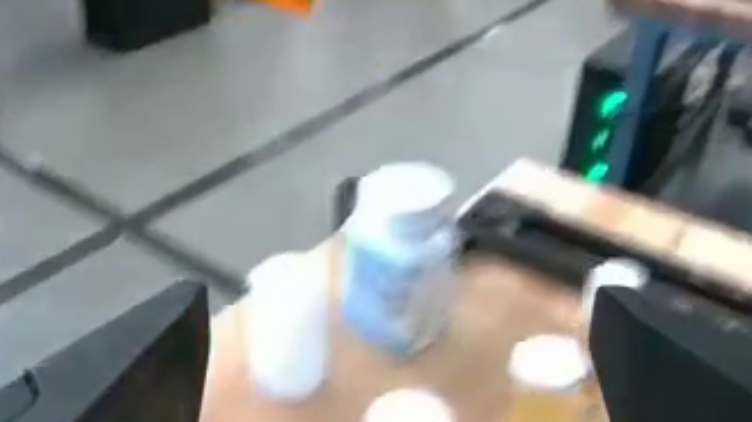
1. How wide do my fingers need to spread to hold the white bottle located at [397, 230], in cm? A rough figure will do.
roughly 5 centimetres
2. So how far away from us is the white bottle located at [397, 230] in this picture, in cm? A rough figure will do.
roughly 34 centimetres
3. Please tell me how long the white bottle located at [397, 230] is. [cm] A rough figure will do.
roughly 9 centimetres
